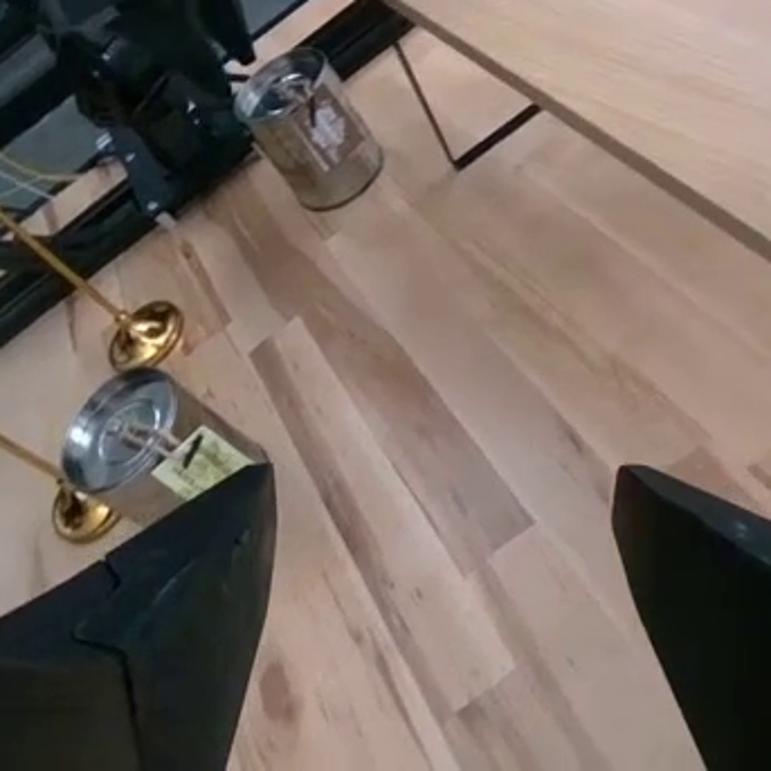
### Give the horizontal offset in the image from the fingertips to the tin can seen at (153, 448). (Unit: inches)
Left by 5.1 inches

### Along the direction of approach, how far does the tin can seen at (153, 448) lie ahead of the tips? (Unit: inches)
Around 9.1 inches

### Along the viewing direction, how far away is the paper tag seen at (207, 457)? (Unit: inches)
Around 14.6 inches

### How far left or right of the fingertips is the paper tag seen at (207, 457)? (Unit: inches)
Left by 4.1 inches

